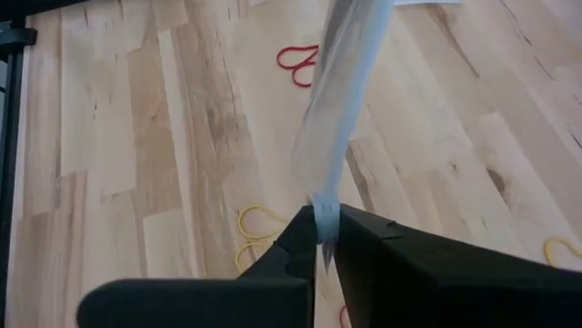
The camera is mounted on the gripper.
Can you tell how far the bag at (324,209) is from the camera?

Roughly 10.1 cm.

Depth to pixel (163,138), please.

Its depth is about 33.7 cm.

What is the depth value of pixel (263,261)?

It's roughly 6.6 cm from the lens.

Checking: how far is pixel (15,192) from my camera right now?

Depth: 32.7 cm.

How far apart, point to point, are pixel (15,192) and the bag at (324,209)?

I get 39.2 cm.

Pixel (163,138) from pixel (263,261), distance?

Straight line: 31.0 cm.

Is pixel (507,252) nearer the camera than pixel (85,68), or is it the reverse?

I'd say pixel (507,252).

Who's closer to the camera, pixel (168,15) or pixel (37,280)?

Pixel (37,280), by the look of it.

